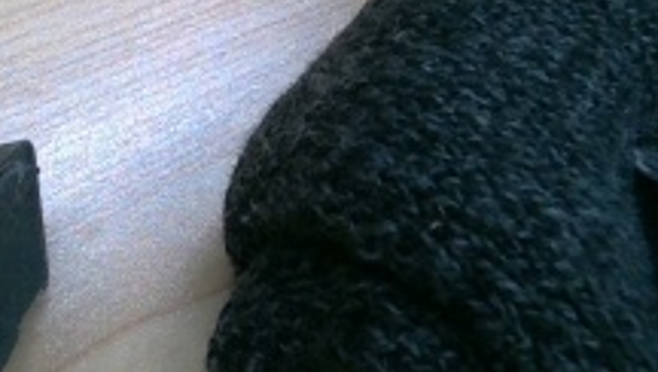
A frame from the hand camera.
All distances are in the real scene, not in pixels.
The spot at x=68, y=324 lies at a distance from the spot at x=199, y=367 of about 2.7cm.
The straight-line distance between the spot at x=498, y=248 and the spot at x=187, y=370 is 7.2cm.
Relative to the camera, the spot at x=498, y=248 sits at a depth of 7.9cm.
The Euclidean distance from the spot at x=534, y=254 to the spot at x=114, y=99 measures 9.9cm.
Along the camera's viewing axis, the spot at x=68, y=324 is 11.6cm out.
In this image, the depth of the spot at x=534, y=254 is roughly 7.9cm.
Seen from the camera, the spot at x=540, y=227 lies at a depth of 8.5cm.
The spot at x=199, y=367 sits 12.9cm from the camera.
